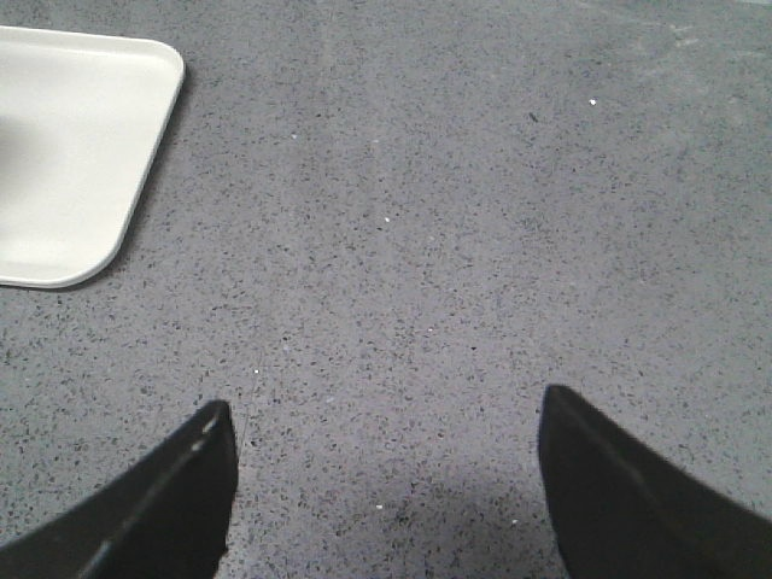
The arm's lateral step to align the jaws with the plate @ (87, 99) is 21.6 cm left.
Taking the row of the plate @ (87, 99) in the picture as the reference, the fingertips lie below it.
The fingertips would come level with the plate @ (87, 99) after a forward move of 34.5 cm.
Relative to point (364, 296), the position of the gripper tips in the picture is lower.
